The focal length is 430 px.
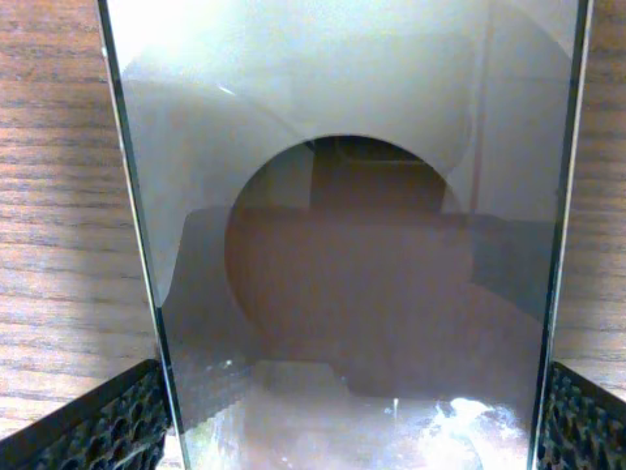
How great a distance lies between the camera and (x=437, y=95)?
0.229ft

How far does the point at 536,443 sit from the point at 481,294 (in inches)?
1.53

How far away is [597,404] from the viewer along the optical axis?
68 mm

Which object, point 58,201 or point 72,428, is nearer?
point 72,428

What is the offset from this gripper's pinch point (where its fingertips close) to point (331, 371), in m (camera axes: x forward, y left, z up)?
(-0.006, 0.004, 0.005)

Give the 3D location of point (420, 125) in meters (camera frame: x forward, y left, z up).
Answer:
(0.072, -0.019, 0.019)

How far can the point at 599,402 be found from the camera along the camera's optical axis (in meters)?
0.07

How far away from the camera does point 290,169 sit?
77 mm

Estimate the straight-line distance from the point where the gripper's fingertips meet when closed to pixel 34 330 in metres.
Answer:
0.07

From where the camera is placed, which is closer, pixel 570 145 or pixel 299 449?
pixel 570 145

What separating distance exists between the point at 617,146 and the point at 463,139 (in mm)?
32

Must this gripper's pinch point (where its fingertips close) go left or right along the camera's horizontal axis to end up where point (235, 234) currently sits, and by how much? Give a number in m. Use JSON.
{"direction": "left", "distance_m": 0.023}

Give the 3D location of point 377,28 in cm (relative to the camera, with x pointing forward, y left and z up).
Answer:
(6.7, -1.0, 3.3)

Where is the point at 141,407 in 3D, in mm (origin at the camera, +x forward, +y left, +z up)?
(90, 35, -35)

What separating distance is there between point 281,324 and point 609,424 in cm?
6.1

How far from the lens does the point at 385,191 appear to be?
7.6 cm

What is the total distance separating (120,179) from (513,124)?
0.245 feet

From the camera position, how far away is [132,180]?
0.08 metres

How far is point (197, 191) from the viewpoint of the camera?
81 mm

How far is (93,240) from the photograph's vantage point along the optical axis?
0.09 metres

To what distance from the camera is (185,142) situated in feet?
0.26

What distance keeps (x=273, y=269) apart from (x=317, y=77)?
36 mm
